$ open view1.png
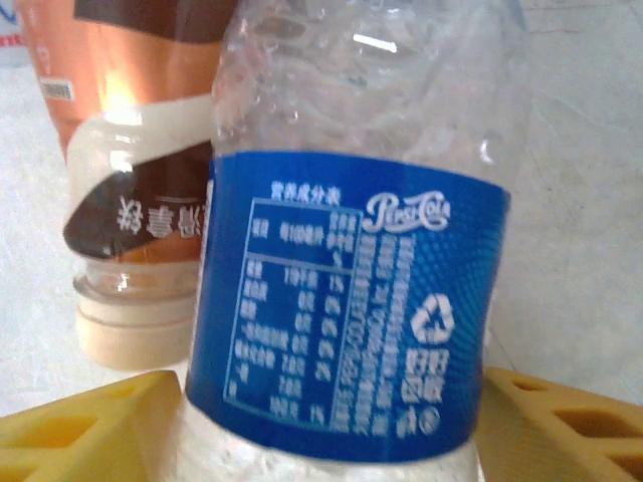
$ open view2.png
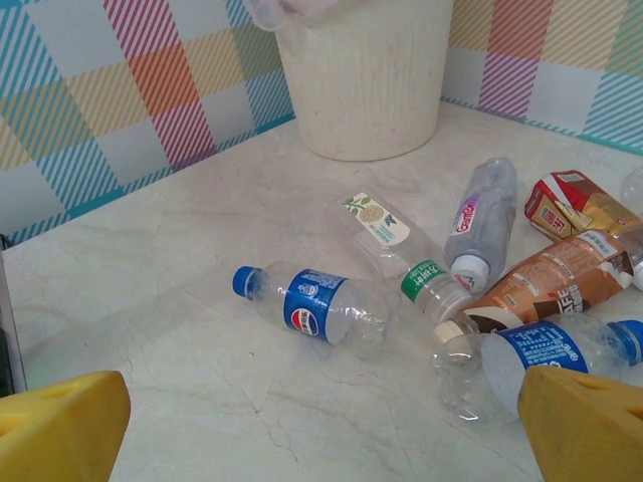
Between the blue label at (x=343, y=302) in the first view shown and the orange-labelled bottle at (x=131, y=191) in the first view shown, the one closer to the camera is the blue label.
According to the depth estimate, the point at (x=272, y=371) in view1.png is 0.060m from the camera.
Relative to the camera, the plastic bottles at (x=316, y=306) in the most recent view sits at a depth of 0.316m.
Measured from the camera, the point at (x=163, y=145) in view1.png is 0.079m away.
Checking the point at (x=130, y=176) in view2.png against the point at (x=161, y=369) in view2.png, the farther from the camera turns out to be the point at (x=130, y=176) in view2.png.
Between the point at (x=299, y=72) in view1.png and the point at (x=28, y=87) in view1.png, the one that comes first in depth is the point at (x=299, y=72) in view1.png.
